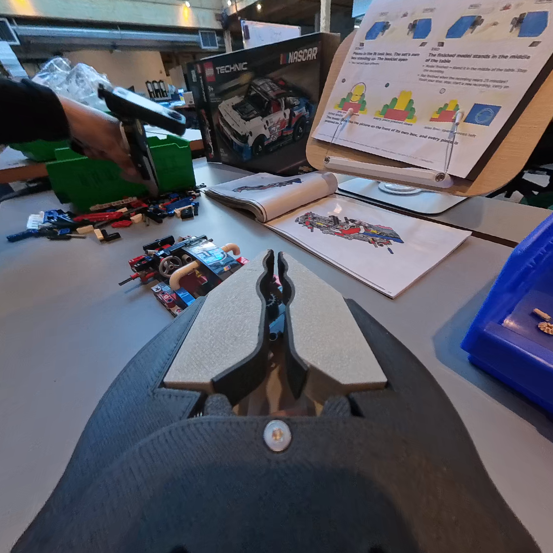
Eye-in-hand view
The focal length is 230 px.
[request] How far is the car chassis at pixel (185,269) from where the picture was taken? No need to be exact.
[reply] Roughly 8 in.
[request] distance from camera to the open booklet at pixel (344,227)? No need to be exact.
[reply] Roughly 15 in.
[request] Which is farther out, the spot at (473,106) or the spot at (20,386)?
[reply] The spot at (473,106).
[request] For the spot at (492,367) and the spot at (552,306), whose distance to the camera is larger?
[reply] The spot at (552,306).
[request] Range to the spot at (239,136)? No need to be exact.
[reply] Roughly 27 in.
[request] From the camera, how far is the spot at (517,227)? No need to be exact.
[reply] Roughly 14 in.
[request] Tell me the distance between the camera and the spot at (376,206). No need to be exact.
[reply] Roughly 18 in.
